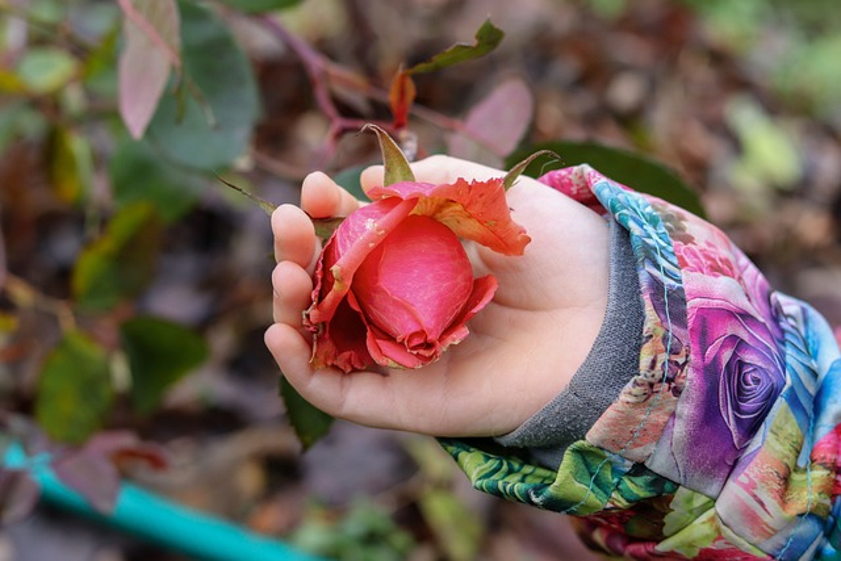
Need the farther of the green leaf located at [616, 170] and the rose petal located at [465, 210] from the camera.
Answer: The green leaf
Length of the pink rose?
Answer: 6.3 cm
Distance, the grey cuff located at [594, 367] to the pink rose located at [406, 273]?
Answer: 6.9 cm
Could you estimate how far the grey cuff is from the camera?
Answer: 37.8 cm
